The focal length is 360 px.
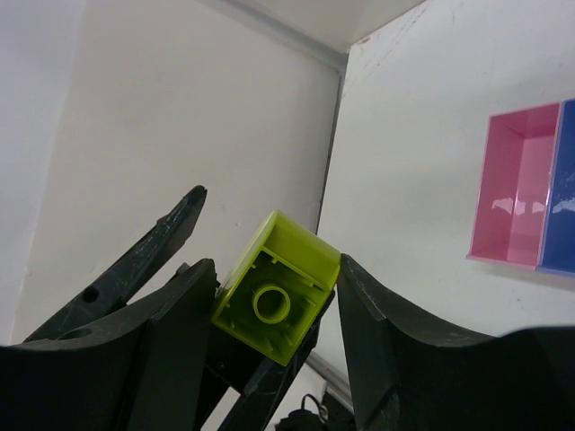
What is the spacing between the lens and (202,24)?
0.75 metres

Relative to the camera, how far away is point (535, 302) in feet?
1.28

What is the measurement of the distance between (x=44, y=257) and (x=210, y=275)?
65.2 cm

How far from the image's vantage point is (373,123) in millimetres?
700

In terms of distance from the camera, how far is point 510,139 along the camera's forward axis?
0.41 metres

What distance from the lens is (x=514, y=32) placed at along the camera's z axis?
0.47 meters

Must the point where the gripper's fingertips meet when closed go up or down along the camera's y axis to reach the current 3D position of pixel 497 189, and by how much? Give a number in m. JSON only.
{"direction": "up", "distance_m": 0.052}

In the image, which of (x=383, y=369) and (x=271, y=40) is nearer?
(x=383, y=369)

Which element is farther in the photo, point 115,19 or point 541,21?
point 115,19

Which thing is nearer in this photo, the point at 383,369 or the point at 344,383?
the point at 383,369

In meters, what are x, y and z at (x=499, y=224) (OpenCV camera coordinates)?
(0.247, 0.007, 0.415)

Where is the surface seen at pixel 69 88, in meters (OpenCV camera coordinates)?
(-0.403, -0.238, 0.643)

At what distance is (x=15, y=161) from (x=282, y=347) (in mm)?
691

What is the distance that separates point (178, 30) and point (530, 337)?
0.84 meters

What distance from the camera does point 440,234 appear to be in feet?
1.70

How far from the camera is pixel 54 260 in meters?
0.64

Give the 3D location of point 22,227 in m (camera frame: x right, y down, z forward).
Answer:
(-0.469, 0.017, 0.618)

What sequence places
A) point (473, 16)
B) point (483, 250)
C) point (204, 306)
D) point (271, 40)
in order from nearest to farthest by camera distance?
point (204, 306)
point (483, 250)
point (473, 16)
point (271, 40)

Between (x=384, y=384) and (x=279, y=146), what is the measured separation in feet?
2.66

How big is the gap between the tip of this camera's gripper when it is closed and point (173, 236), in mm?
63

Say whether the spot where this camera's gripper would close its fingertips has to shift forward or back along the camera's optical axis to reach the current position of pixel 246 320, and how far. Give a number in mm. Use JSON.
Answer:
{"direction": "back", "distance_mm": 21}

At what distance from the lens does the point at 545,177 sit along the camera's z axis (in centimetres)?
40.1

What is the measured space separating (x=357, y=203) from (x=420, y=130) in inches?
7.29

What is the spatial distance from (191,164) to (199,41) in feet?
0.86

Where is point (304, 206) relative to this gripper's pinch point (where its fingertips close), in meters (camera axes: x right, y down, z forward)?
(0.042, -0.047, 0.751)

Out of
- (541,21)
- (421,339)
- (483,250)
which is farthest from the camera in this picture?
(541,21)

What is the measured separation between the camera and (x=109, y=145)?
2.230ft
